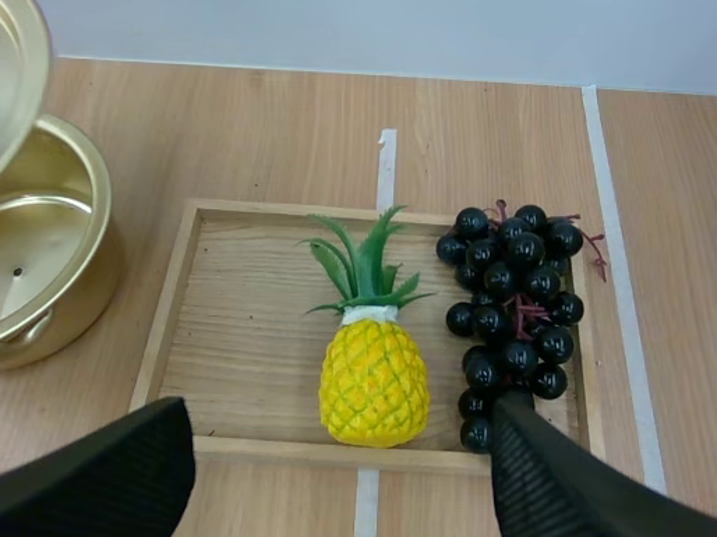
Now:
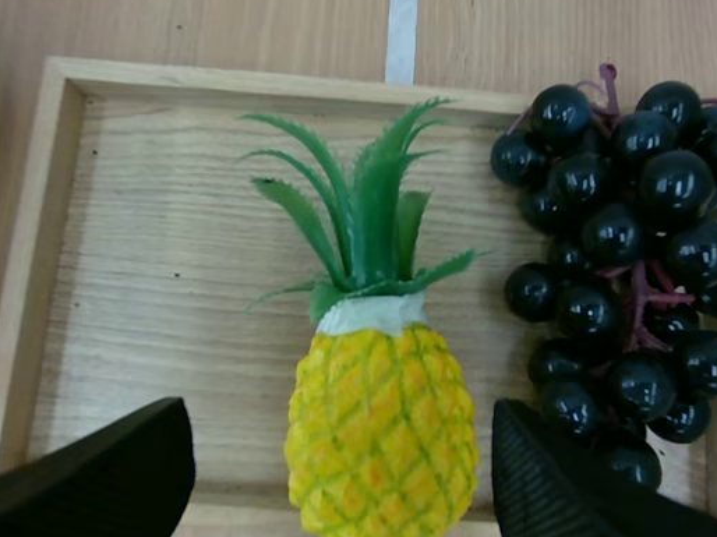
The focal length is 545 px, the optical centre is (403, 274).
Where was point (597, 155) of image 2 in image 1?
[490, 240]
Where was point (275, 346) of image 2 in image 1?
[309, 357]
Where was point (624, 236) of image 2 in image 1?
[504, 278]
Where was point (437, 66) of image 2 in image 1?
[406, 204]
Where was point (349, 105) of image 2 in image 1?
[355, 222]
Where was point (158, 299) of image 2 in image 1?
[238, 330]
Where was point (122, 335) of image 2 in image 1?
[215, 351]
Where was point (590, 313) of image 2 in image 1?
[490, 320]
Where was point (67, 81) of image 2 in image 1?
[198, 210]
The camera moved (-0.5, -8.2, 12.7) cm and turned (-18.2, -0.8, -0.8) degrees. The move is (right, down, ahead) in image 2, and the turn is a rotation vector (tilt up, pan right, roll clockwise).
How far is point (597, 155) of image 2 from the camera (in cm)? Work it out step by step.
Match in image 1: (490, 240)
Lens distortion: small
With the camera's turn undone = (490, 240) rotated by (18.2, 0.8, 0.8) degrees = (506, 57)
Parallax in y = 57 - 155 = -98 px
Pixels from centre = 57 - 274 = -217 px
Depth = (focal length * move down - pixels from centre * move ahead) / parallax = (545 * (-8.2) - (-217) * 12.7) / (-98) = (-4469 - (-2755.9)) / (-98) = -1713.1 / (-98) = 17.5 cm
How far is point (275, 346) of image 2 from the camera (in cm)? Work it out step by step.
Match in image 1: (309, 357)
Lens distortion: small
With the camera's turn undone = (309, 357) rotated by (18.2, 0.8, 0.8) degrees = (317, 181)
Parallax in y = 181 - 346 = -165 px
Pixels from centre = 181 - 274 = -93 px
Depth = (focal length * move down - pixels from centre * move ahead) / parallax = (545 * (-8.2) - (-93) * 12.7) / (-165) = (-4469 - (-1181.1)) / (-165) = -3287.9 / (-165) = 19.9 cm
